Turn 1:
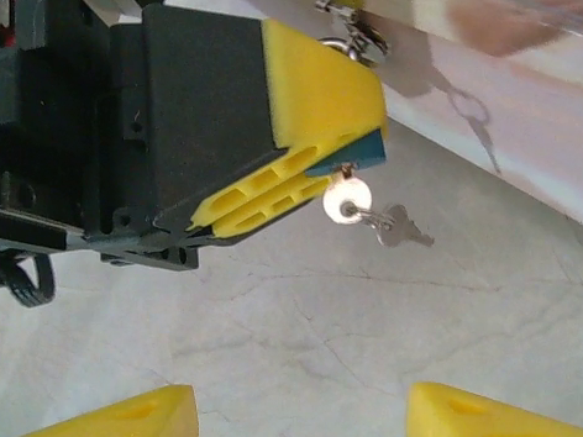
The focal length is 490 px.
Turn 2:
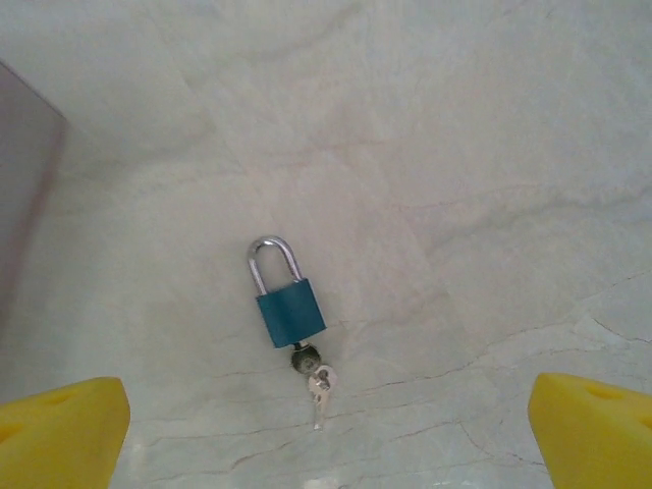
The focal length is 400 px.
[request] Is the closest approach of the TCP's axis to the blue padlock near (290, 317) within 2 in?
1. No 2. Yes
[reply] 2
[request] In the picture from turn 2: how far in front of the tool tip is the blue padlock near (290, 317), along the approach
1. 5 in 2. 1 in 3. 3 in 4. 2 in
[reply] 3
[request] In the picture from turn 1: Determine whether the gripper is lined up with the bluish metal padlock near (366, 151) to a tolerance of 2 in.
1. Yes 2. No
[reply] 1
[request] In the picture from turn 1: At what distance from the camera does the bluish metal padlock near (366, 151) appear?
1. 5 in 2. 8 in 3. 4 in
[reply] 1
